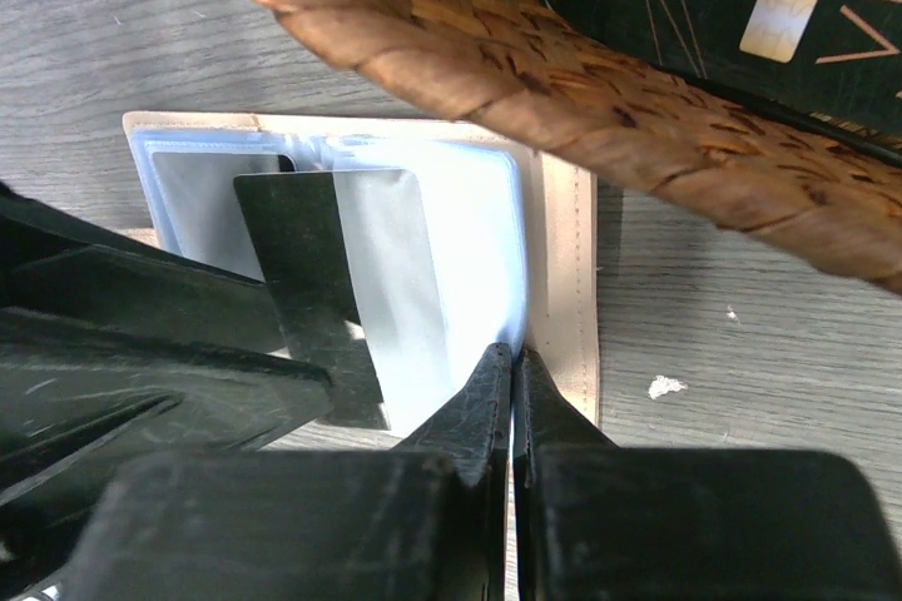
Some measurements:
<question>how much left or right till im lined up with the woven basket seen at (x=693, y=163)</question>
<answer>Right: 16 millimetres</answer>
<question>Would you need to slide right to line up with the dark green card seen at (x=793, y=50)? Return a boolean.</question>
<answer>True</answer>
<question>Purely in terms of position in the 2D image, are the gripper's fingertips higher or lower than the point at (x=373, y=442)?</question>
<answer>Higher</answer>
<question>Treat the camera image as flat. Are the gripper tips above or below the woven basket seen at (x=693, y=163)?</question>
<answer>Below</answer>
